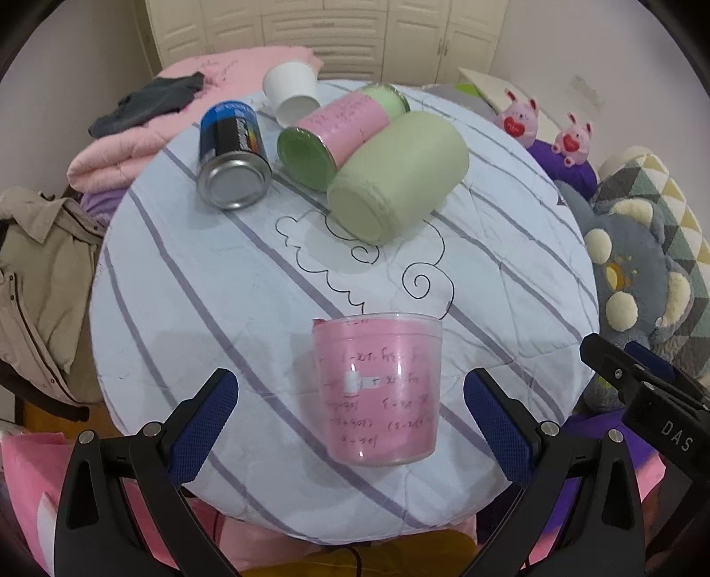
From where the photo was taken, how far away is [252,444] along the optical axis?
5.58 inches

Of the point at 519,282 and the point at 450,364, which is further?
the point at 519,282

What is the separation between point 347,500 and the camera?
12.9cm

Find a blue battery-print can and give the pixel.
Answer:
(234, 158)

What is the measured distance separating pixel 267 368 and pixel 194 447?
9.6 centimetres

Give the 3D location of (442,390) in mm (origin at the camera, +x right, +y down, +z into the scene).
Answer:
(60, 63, 161)

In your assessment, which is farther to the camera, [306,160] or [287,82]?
[287,82]

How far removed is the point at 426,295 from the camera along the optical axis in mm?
189

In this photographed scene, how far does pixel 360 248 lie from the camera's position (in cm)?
20.6

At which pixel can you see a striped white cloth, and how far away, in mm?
(187, 285), 186 mm

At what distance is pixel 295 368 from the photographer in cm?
16.5

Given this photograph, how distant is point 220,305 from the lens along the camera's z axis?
0.593 ft

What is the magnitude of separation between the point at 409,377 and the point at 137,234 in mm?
274

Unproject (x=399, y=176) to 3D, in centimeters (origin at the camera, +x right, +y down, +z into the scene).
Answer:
(3.2, -7.4, 16.4)

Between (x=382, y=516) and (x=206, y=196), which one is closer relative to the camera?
(x=382, y=516)

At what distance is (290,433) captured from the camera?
0.146 m

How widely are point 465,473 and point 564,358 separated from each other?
0.124 metres

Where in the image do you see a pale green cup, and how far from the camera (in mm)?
(398, 178), 164 mm

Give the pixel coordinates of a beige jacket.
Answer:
(30, 276)

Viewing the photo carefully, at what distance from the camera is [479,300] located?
189 mm

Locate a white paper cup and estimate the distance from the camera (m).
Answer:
[291, 90], 0.237 m

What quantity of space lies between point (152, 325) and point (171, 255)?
64 millimetres
